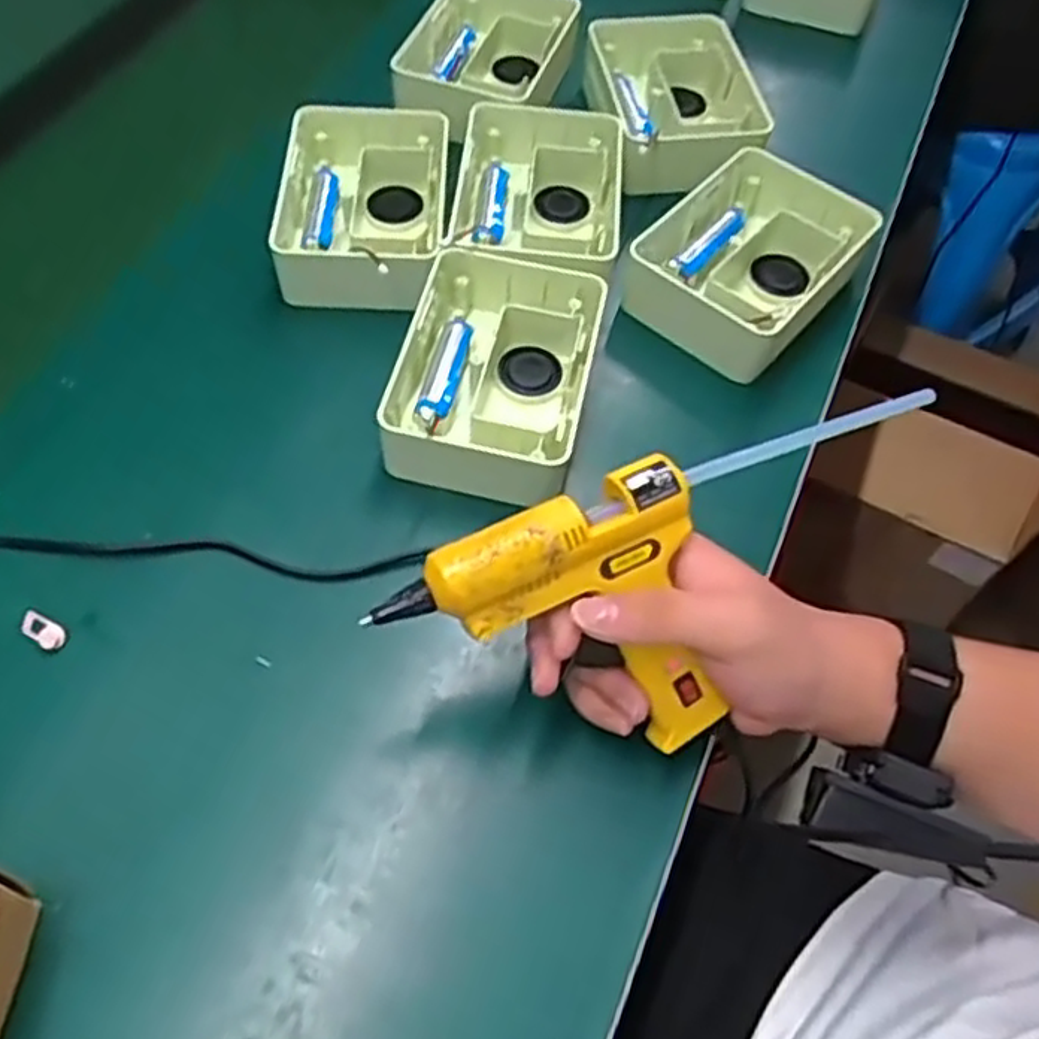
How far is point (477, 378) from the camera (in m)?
0.514
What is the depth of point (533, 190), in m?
0.591
